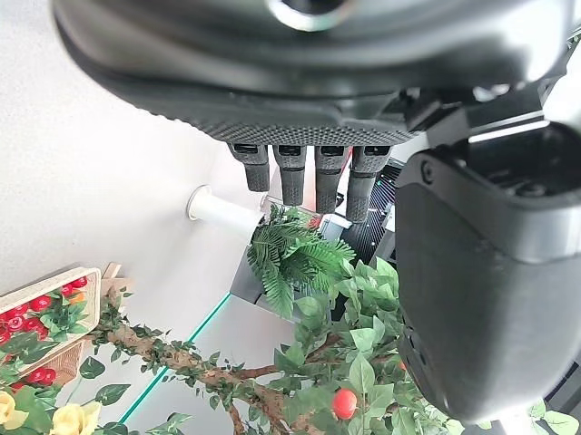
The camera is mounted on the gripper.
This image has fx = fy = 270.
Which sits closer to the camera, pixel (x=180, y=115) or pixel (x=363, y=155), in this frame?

pixel (x=180, y=115)

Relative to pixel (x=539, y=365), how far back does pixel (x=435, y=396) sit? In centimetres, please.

2.3 cm

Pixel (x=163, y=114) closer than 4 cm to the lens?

no

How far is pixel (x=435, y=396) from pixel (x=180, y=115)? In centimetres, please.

10.5 cm

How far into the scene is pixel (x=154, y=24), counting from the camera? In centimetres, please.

4.3 cm

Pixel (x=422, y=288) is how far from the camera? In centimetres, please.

7.8 cm

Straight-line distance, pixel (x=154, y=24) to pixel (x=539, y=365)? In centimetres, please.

10.0 cm

